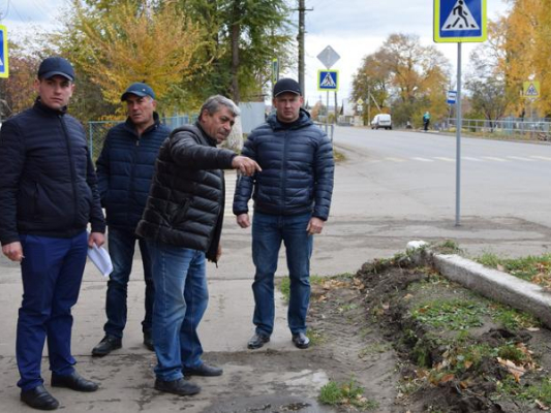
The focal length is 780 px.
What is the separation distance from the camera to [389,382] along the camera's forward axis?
15.8ft

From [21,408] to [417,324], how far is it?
2614 mm

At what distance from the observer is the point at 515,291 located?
533cm

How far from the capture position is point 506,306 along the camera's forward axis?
17.9ft

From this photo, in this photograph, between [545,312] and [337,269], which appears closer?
[545,312]

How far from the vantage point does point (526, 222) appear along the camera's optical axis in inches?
451

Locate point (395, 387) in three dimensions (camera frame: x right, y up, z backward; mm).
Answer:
(725, -1097, -4708)

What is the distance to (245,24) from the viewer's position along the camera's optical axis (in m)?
24.5

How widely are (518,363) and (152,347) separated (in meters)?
2.53

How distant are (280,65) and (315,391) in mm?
22420

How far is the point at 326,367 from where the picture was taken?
514 centimetres

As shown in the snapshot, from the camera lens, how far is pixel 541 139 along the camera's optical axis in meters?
42.2

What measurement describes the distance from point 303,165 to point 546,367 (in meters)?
2.14

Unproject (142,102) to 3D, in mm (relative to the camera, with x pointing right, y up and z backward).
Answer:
(-912, 712, -5406)

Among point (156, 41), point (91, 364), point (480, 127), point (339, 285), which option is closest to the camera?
point (91, 364)

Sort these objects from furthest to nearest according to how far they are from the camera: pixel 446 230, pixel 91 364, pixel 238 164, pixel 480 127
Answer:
pixel 480 127 → pixel 446 230 → pixel 91 364 → pixel 238 164

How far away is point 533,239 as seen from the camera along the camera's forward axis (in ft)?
32.7

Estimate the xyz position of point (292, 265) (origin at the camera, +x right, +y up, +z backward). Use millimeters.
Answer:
(119, -426, -5613)

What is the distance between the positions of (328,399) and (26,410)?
168 centimetres

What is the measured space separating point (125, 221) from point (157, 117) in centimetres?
78

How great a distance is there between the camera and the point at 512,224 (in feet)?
37.0

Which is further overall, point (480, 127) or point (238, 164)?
point (480, 127)

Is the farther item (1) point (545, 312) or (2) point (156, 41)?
(2) point (156, 41)
